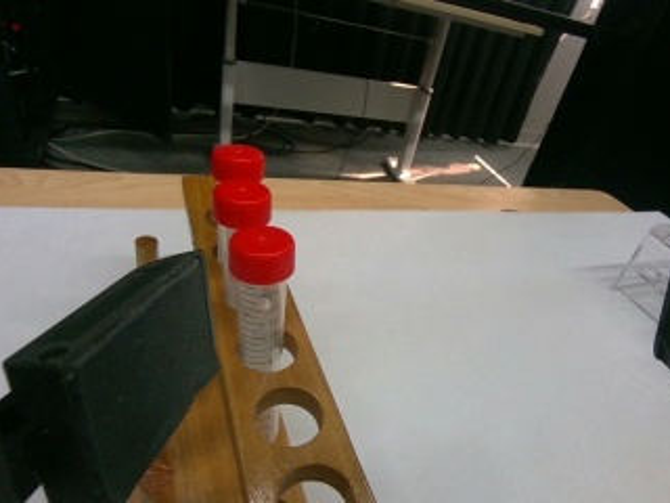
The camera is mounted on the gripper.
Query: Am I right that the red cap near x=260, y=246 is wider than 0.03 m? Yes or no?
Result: No
